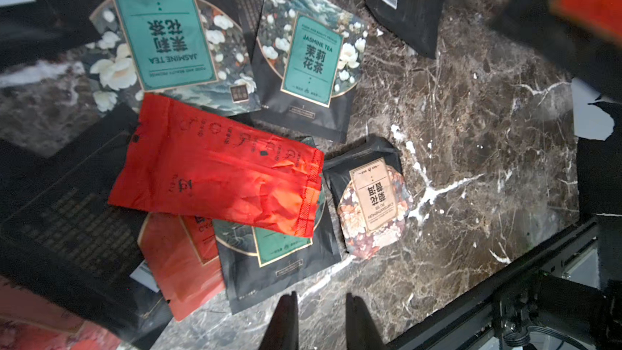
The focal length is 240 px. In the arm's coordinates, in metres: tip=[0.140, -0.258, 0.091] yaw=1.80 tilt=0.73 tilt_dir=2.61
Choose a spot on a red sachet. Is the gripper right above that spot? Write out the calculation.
Red sachet: pixel (207, 167)
Going straight down, the gripper lands at: (273, 259)
Offset right in the picture ≈ -0.038 m
Offset up in the picture ≈ 0.053 m
Picture right, in the arm's axes = (cos(yaw), sin(yaw)) = (cos(1.80), sin(1.80)) = (-0.227, 0.974)
Picture up, in the arm's axes = (-sin(yaw), cos(yaw)) = (-0.974, -0.227)
Move = offset right · picture right + offset up · picture up = -0.038 · (-0.227, 0.974) + 0.053 · (-0.974, -0.227) = (-0.043, -0.049) m
Goal = tip + move = (0.140, -0.258) + (-0.043, -0.049) = (0.097, -0.307) m
Distance to move = √((-0.043)² + (-0.049)²) = 0.065 m
Lined up (within 0.02 m)? 0.065 ≥ 0.02, so no
